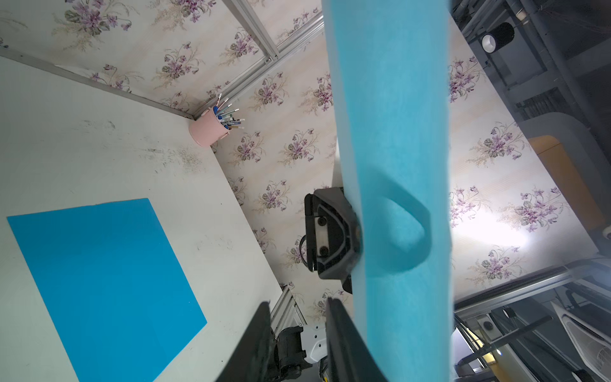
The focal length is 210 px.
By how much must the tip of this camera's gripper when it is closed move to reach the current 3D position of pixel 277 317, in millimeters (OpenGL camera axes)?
(-81, -349, -611)

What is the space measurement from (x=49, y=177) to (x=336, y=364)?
20.22 inches

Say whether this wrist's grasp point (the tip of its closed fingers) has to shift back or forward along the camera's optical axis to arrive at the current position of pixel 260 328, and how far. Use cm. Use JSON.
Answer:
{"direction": "back", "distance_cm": 1.9}

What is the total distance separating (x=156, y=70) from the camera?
61.7cm

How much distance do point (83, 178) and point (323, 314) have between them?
2.668 ft

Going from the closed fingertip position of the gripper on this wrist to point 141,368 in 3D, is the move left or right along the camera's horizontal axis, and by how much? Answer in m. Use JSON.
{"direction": "left", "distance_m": 0.256}

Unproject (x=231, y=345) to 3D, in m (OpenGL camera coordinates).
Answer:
(-0.166, -0.348, -0.507)

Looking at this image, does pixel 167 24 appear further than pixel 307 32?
No

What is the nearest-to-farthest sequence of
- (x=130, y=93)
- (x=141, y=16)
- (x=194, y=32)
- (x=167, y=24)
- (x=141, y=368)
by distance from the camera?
(x=141, y=368) < (x=141, y=16) < (x=167, y=24) < (x=194, y=32) < (x=130, y=93)

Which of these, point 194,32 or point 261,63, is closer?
point 194,32

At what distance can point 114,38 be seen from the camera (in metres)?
0.492

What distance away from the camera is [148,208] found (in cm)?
48.4

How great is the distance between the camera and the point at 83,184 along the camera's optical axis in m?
0.391

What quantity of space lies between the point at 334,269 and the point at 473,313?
84.5cm

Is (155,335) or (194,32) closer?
(155,335)

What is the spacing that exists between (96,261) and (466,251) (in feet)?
3.170

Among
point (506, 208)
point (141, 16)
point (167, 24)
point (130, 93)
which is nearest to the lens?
point (141, 16)

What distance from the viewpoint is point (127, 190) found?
0.459 metres

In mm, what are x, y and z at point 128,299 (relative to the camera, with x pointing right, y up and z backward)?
(-300, -180, -369)

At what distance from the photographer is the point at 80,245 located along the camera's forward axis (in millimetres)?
346

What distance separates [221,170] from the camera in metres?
0.831

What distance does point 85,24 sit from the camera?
441 millimetres

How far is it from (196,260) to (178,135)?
0.392m

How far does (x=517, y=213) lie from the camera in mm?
677

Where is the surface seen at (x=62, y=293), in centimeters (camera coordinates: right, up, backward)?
(-34.0, -14.0, -30.4)

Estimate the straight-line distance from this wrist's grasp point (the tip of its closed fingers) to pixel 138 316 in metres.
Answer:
0.426

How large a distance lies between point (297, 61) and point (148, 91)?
0.511 meters
